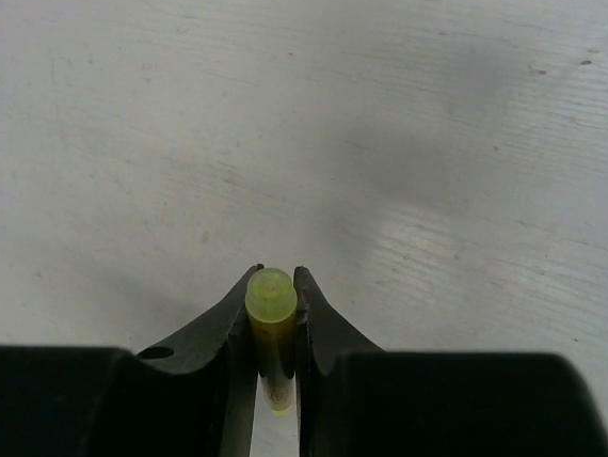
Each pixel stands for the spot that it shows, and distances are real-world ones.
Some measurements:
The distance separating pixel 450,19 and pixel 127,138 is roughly 19.2cm.
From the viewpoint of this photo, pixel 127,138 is 25.6cm away.
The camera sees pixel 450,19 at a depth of 17.7cm.
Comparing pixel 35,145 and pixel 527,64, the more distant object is pixel 35,145.
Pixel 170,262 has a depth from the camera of 27.5cm.
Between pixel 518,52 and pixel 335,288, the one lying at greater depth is pixel 335,288.
